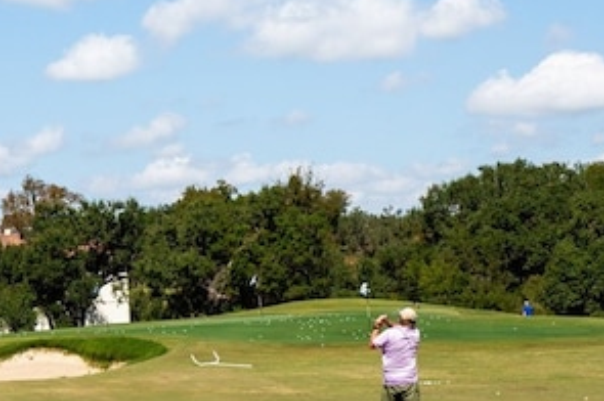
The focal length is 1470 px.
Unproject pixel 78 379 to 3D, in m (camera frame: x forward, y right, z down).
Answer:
(43.05, -6.56, 5.29)

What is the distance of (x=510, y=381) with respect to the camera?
4104cm

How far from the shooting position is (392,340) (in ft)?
76.3

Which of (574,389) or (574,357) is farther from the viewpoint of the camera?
(574,357)

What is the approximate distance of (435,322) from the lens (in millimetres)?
62631

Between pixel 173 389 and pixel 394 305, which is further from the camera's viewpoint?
pixel 394 305

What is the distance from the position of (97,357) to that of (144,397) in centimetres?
1743

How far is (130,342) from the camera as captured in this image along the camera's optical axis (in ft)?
177

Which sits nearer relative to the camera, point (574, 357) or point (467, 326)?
point (574, 357)

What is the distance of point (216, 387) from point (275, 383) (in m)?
1.88

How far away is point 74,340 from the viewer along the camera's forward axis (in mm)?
55784

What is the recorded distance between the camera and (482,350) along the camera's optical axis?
163 feet

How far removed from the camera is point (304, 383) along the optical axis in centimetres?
4069

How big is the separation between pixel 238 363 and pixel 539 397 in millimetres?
13533

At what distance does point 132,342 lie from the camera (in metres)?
54.0

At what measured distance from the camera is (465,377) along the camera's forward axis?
4238 cm

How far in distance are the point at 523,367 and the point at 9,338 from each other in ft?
78.8

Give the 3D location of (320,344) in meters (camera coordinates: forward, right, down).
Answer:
(52.37, 0.63, 5.10)

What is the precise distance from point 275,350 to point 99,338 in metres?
8.67

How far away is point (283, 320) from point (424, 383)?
25.0 meters

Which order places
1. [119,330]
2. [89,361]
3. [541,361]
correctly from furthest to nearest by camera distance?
[119,330] → [89,361] → [541,361]

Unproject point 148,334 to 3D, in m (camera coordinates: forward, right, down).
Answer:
(58.45, -6.11, 5.36)

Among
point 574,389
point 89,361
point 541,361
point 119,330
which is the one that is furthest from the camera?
point 119,330
